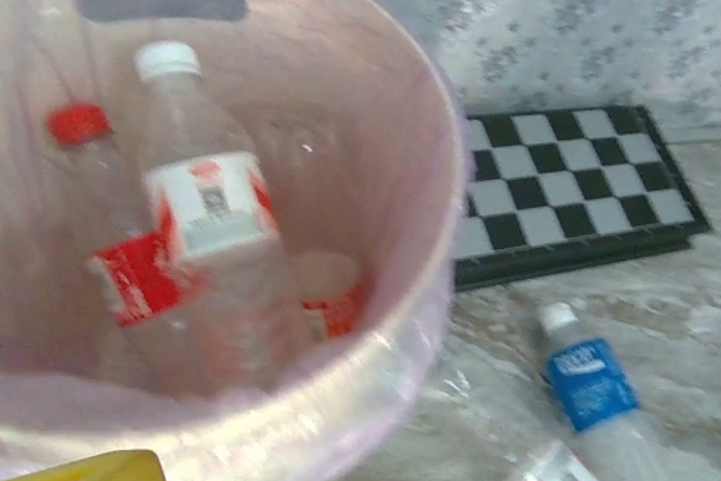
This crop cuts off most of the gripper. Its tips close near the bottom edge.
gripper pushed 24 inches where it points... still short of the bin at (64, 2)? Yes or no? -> No.
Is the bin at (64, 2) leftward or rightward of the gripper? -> left
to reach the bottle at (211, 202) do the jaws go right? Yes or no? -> No.
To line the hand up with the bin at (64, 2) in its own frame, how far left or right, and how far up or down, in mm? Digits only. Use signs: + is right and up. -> (-198, 65)
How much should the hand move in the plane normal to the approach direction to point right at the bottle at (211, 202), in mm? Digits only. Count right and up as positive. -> (-125, -30)
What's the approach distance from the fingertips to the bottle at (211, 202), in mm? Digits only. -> 215
